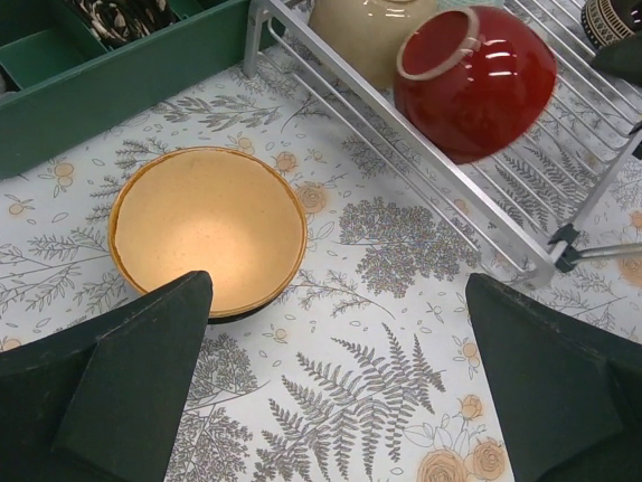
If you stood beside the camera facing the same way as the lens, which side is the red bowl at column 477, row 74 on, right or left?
right
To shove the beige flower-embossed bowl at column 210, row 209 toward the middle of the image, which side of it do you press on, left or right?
left
